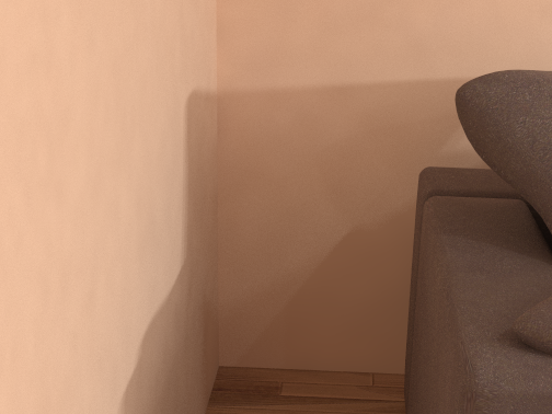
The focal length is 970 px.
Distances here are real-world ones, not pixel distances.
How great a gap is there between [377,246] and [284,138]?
44 centimetres

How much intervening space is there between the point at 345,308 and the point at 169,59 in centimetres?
121

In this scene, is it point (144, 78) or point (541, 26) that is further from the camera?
point (541, 26)

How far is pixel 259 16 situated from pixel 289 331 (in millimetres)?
980

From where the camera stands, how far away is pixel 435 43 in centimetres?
276

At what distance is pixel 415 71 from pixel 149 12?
111 cm

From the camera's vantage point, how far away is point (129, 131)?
1.75m

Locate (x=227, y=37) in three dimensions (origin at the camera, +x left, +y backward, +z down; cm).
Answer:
(14, -281, -48)

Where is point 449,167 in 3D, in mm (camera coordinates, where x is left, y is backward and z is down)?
(-515, -2868, -119)

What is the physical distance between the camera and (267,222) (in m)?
2.97

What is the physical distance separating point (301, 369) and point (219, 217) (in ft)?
1.88

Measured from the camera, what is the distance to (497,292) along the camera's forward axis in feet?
5.93

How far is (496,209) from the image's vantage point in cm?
229

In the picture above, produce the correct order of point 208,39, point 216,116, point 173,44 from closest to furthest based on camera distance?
1. point 173,44
2. point 208,39
3. point 216,116

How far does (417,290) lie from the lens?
243cm

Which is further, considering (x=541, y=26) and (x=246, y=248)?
(x=246, y=248)

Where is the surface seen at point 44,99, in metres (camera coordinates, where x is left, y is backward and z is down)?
(0.29, -1.26, -0.14)

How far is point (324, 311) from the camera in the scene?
9.99 feet

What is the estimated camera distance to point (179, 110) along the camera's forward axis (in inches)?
88.1

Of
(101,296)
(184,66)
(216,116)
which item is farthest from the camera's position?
(216,116)

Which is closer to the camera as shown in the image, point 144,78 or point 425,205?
point 144,78

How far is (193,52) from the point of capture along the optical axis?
241 centimetres

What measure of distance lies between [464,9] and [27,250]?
1.83 meters
